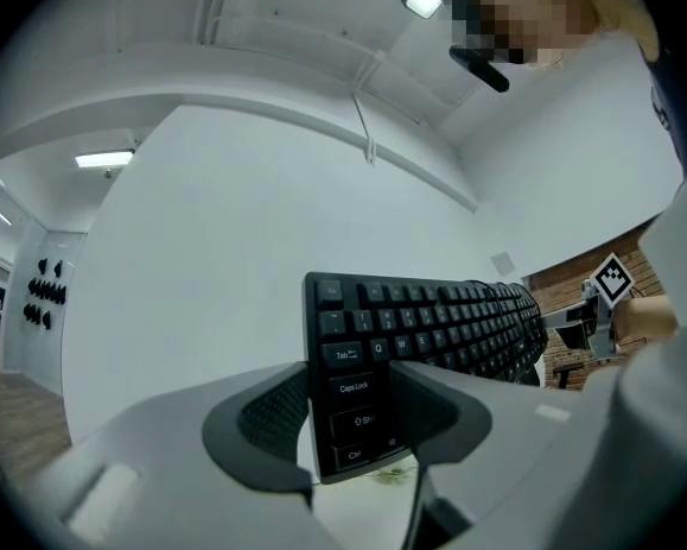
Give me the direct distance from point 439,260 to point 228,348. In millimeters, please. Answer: 952
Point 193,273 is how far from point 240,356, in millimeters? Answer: 239
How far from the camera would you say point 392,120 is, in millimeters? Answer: 1200
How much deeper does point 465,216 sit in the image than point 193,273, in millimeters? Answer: 906
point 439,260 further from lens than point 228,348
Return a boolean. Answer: true
